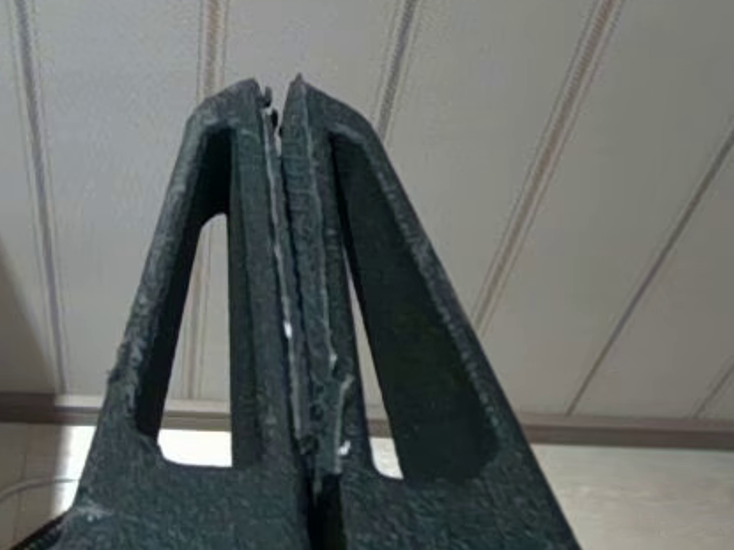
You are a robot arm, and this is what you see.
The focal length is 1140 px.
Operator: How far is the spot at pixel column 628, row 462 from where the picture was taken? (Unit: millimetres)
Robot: 1187mm
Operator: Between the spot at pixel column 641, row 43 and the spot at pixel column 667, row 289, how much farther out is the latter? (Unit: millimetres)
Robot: 225mm
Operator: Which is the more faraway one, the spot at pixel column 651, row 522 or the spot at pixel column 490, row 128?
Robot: the spot at pixel column 651, row 522
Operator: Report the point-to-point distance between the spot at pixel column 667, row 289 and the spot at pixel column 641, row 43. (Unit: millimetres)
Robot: 280mm
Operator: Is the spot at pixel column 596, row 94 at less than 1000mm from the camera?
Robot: yep
